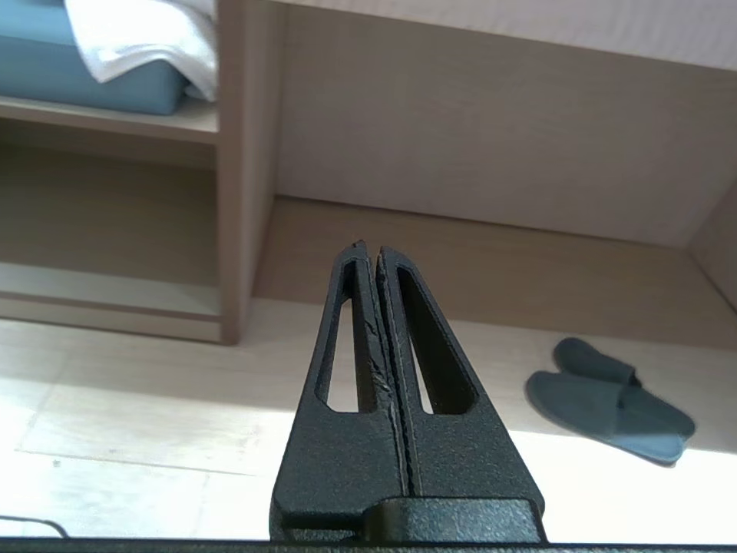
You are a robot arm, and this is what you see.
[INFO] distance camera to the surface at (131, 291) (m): 0.88
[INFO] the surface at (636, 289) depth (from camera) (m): 1.26
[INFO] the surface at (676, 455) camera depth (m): 0.90
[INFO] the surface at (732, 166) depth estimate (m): 1.28
